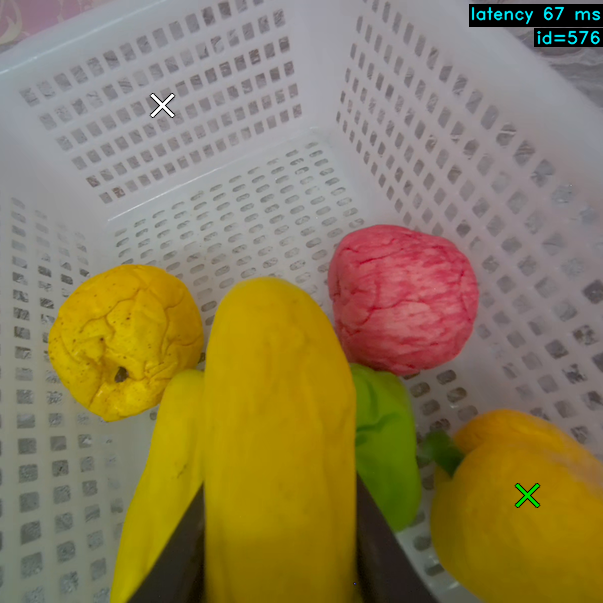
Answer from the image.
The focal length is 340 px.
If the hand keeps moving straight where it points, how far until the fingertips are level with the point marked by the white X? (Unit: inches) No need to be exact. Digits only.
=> 8
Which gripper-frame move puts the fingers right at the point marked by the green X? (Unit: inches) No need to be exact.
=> right by 3; down by 1; forward by 0
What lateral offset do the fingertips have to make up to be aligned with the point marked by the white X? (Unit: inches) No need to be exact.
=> left by 3
